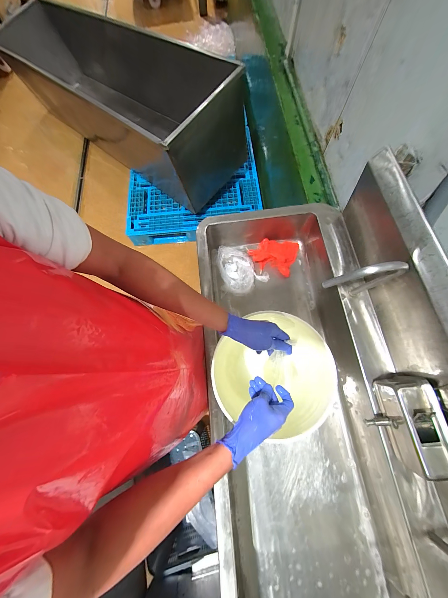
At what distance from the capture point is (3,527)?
5.59 inches

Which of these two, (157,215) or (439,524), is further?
(157,215)

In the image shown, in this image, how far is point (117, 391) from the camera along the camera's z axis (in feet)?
0.772

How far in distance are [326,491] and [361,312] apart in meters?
0.596

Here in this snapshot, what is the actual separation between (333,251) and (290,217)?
211 mm

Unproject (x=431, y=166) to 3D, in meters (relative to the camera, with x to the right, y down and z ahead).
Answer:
(0.554, -0.354, 0.550)

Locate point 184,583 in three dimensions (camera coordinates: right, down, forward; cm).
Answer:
(-17.2, 124.5, 90.1)

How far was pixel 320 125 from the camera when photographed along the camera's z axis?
1.053m

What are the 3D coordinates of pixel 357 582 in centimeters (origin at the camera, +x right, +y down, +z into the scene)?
(38.9, 82.3, 59.9)

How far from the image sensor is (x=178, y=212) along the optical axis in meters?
1.717

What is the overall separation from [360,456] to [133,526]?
0.725 meters

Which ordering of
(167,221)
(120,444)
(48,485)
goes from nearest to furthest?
(48,485), (120,444), (167,221)

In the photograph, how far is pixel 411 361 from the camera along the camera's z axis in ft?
1.724

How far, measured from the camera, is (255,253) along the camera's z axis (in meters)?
0.945

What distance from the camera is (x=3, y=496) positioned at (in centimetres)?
14.1

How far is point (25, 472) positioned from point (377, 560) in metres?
1.017

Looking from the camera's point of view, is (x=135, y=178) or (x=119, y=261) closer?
(x=119, y=261)

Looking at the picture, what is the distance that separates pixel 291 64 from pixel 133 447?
205.6 centimetres

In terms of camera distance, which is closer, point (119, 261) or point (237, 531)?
point (119, 261)

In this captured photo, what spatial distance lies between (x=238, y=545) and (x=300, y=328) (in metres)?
0.711

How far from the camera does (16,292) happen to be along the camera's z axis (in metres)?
0.180

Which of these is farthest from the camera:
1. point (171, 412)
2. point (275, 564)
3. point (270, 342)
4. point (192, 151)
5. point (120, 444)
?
point (192, 151)

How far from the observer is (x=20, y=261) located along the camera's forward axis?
7.59 inches
